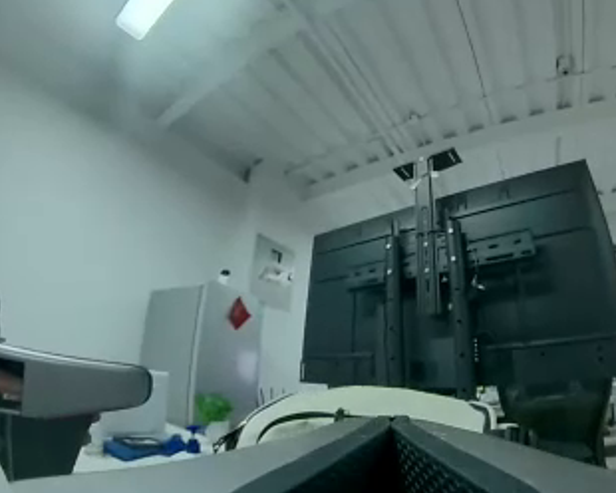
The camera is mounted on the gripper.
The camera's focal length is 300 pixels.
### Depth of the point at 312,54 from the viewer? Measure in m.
Roughly 1.94 metres from the viewpoint.

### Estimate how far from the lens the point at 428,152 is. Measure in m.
Looks like 2.48 metres.

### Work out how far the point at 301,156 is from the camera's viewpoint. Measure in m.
Estimated at 2.89 metres.

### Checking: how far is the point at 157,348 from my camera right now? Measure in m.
It's roughly 1.71 metres from the lens.

